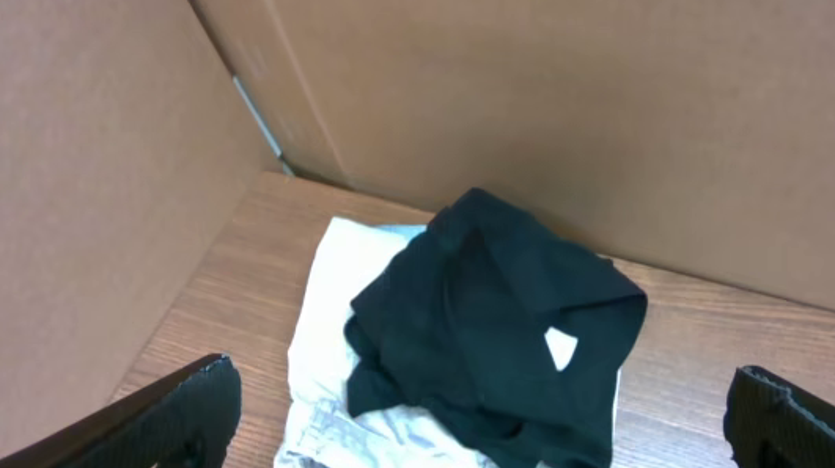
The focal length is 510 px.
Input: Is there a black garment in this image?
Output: Yep
